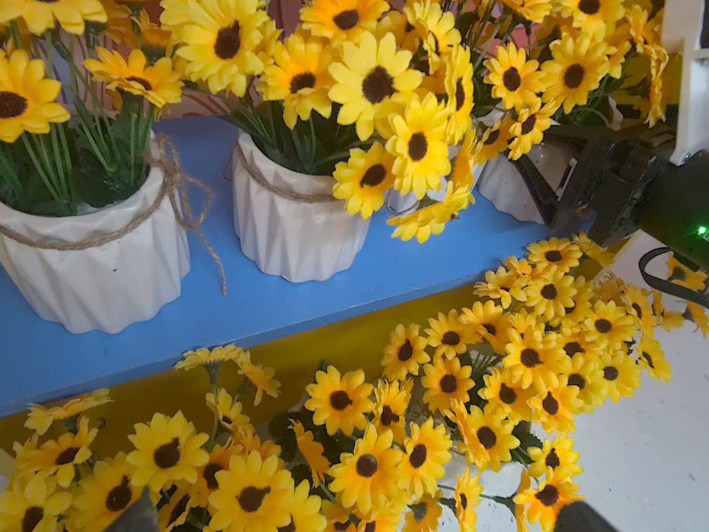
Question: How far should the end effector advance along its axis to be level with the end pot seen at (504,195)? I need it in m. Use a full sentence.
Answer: Only counting the approach direction, the end pot seen at (504,195) is forward of the fingertip plane by 0.290 m.

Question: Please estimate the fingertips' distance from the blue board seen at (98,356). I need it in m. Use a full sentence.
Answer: Measured at the fingertips, my distance to the blue board seen at (98,356) is 0.199 m.

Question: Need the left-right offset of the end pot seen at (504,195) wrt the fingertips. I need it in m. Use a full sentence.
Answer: The off-center distance of the end pot seen at (504,195) from the gripper centerline is 0.124 m to the right.

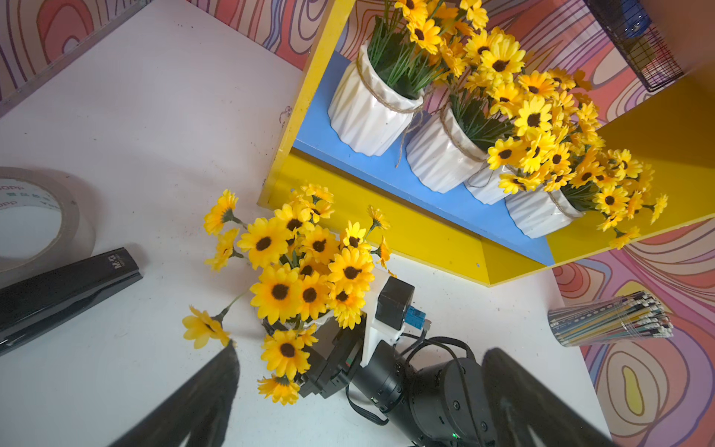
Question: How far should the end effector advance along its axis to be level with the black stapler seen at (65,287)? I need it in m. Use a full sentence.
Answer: Only counting the approach direction, the black stapler seen at (65,287) is forward of the fingertip plane by 0.097 m.

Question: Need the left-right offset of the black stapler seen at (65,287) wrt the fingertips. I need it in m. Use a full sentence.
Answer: The off-center distance of the black stapler seen at (65,287) from the gripper centerline is 0.240 m to the left.

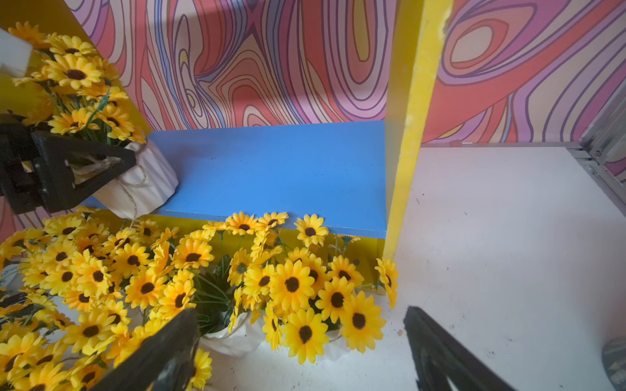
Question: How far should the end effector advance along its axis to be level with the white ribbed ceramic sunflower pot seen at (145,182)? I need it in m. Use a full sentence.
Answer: Only counting the approach direction, the white ribbed ceramic sunflower pot is forward of the fingertip plane by 0.196 m.

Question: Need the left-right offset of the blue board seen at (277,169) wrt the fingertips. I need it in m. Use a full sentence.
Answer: The off-center distance of the blue board from the gripper centerline is 0.039 m to the left.

